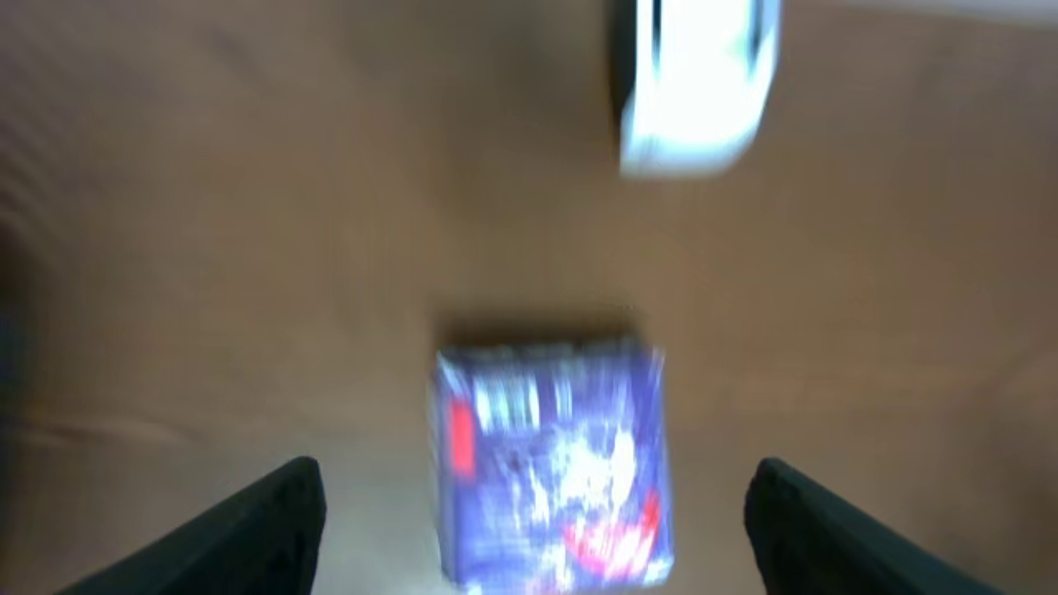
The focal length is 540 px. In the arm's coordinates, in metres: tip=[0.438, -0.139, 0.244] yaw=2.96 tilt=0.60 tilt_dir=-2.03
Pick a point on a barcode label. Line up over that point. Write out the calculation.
Barcode label: pixel (505, 395)
Spot straight below the gripper: (463, 403)
Offset right in the image ≈ 0.022 m
Offset up in the image ≈ 0.004 m
Image right, in the arm's axes = (cos(yaw), sin(yaw)) = (cos(2.96), sin(2.96)) = (-0.984, 0.181)
Image up, in the arm's axes = (-sin(yaw), cos(yaw)) = (-0.181, -0.984)
Move = offset right · image right + offset up · image up = 0.022 · (-0.984, 0.181) + 0.004 · (-0.181, -0.984) = (-0.022, 0.000) m
New position = tip + move = (0.438, -0.139) + (-0.022, 0.000) = (0.416, -0.139) m
Distance to move = √((-0.022)² + 0.000²) = 0.022 m
Lined up to begin with (within 0.02 m)? 0.022 ≥ 0.02, so no
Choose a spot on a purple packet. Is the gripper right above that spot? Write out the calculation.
Purple packet: pixel (549, 412)
Spot straight below the gripper: (463, 403)
Offset right in the image ≈ 0.046 m
Offset up in the image ≈ -0.005 m
Image right, in the arm's axes = (cos(yaw), sin(yaw)) = (cos(2.96), sin(2.96)) = (-0.984, 0.181)
Image up, in the arm's axes = (-sin(yaw), cos(yaw)) = (-0.181, -0.984)
Move = offset right · image right + offset up · image up = 0.046 · (-0.984, 0.181) + (-0.005) · (-0.181, -0.984) = (-0.044, 0.013) m
New position = tip + move = (0.438, -0.139) + (-0.044, 0.013) = (0.394, -0.126) m
Distance to move = √((-0.044)² + 0.013²) = 0.046 m
Lined up (within 0.02 m)? 0.046 ≥ 0.02, so no
